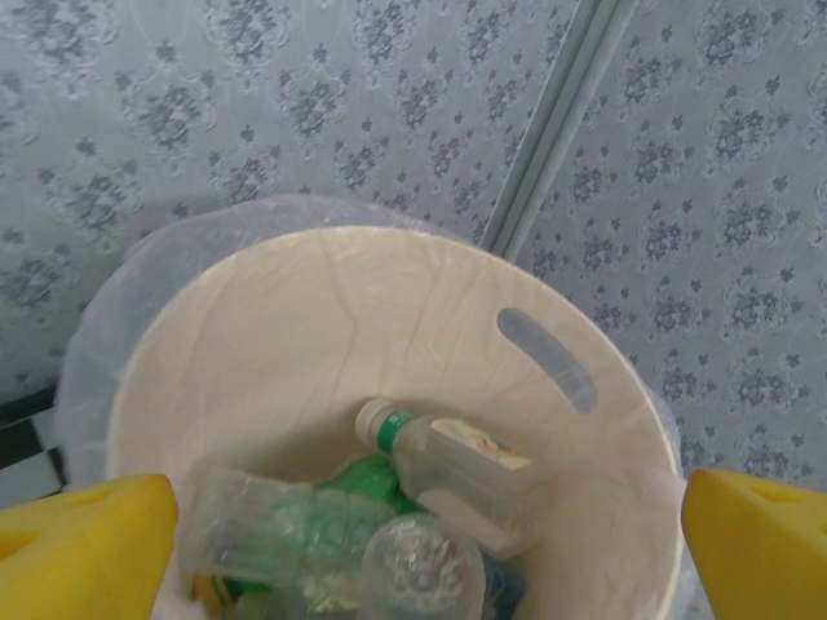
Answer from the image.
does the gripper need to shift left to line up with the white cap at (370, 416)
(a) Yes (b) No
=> (a) Yes
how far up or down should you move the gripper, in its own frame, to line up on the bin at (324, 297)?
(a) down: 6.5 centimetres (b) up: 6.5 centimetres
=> (a) down: 6.5 centimetres
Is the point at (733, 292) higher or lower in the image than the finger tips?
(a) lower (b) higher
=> (b) higher
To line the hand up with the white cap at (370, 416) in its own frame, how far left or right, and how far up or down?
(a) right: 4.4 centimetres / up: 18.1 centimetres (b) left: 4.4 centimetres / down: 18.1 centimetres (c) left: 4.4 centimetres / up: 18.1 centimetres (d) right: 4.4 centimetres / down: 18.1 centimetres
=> (b) left: 4.4 centimetres / down: 18.1 centimetres
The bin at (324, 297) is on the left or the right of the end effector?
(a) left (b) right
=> (a) left
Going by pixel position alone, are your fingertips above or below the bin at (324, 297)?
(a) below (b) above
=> (a) below
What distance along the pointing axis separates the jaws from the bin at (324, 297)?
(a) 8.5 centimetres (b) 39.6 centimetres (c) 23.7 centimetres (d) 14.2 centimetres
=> (c) 23.7 centimetres
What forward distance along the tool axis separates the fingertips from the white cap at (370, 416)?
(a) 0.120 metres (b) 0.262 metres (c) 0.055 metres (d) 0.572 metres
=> (b) 0.262 metres
